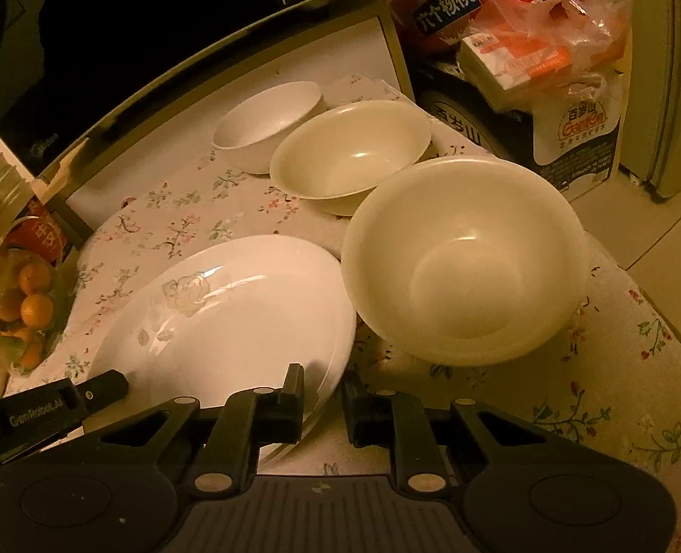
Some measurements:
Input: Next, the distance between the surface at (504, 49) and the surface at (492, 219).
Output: 317mm
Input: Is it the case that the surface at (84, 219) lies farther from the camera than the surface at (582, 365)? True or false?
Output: True
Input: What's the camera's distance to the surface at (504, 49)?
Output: 351mm
